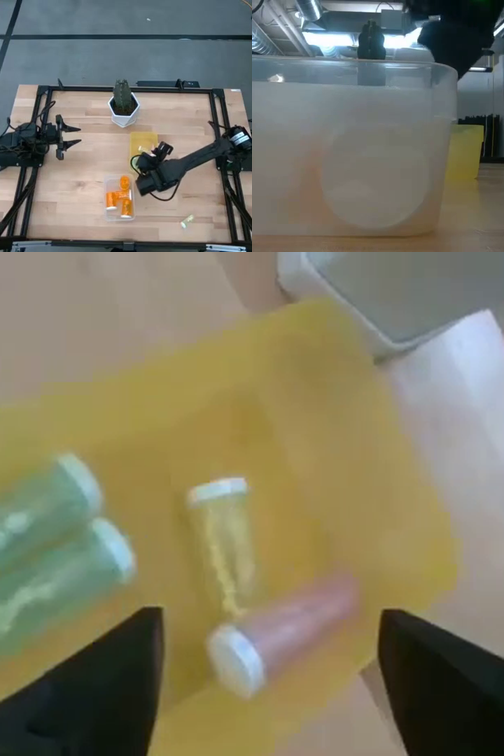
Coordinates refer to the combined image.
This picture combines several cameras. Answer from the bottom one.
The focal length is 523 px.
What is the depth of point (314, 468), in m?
0.268
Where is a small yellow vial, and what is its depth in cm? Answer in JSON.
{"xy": [226, 543], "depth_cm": 24.7}
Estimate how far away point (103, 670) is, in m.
0.077
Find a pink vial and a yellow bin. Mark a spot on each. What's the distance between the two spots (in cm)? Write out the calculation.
Pink vial: pixel (284, 629), depth ≈ 22.8 cm
Yellow bin: pixel (386, 480), depth ≈ 23.8 cm
Gap across the image ≈ 8.2 cm
Depth gap = 23.8 - 22.8 = 1.0 cm
Straight-line distance = √(gap across the image² + depth gap²) = √(8.2² + 1.0²) = 8.3 cm
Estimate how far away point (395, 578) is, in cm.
24.6
